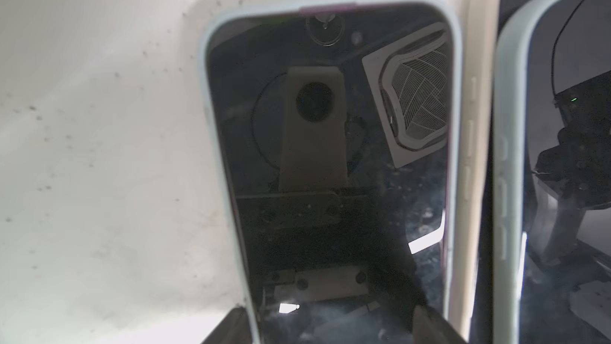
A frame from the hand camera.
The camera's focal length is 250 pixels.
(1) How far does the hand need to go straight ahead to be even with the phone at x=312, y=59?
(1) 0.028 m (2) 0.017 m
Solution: 2
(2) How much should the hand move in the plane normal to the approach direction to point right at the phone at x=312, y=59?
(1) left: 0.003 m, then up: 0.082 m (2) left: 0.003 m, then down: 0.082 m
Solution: 1
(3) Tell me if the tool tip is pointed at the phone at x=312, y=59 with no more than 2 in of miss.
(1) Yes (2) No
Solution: 2
